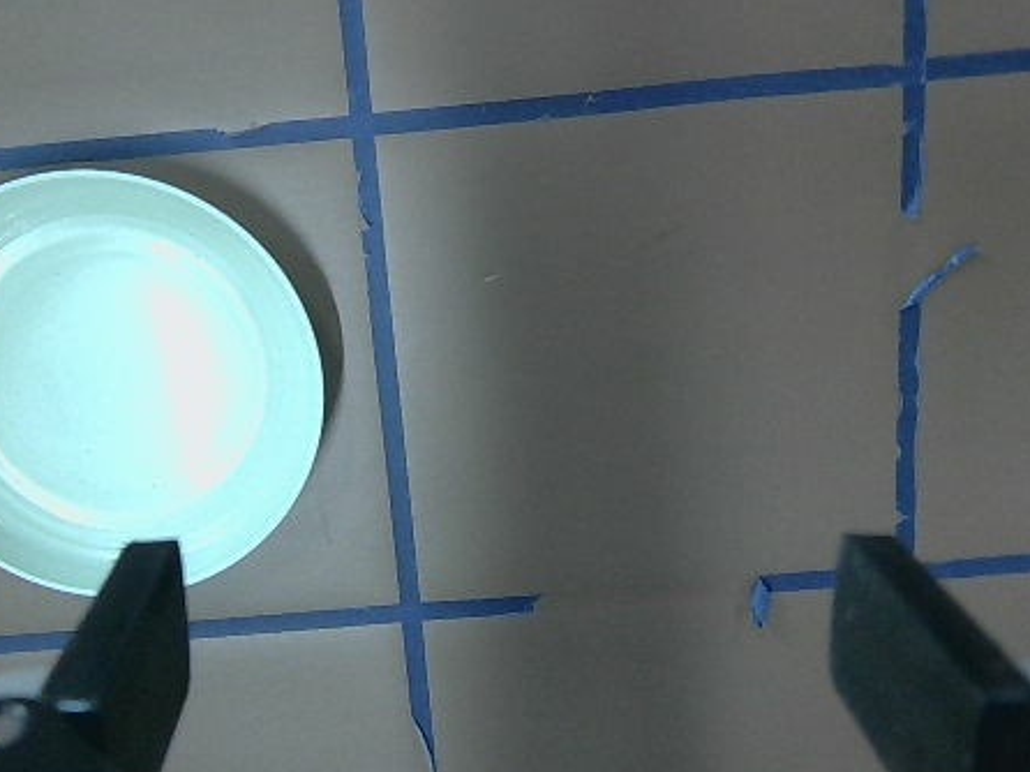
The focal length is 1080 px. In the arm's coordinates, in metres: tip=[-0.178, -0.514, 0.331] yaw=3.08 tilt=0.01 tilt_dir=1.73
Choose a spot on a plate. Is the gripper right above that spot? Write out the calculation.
Plate: at (100, 373)
Spot straight below the gripper: (470, 234)
Gap right in the image ≈ -0.170 m
Gap up in the image ≈ -0.060 m
Image right, in the arm's axes = (cos(yaw), sin(yaw)) = (cos(3.08), sin(3.08)) = (-0.998, 0.062)
Image up, in the arm's axes = (-sin(yaw), cos(yaw)) = (-0.062, -0.998)
Move = gap right * image right + gap up * image up = -0.170 * (-0.998, 0.062) + (-0.060) * (-0.062, -0.998) = (0.173, 0.049) m
New position = tip + move = (-0.178, -0.514) + (0.173, 0.049) = (-0.005, -0.465) m
Length of the move = sqrt(0.173^2 + 0.049^2) = 0.180 m
Lined up (within 0.02 m)? 0.180 >= 0.02, so no
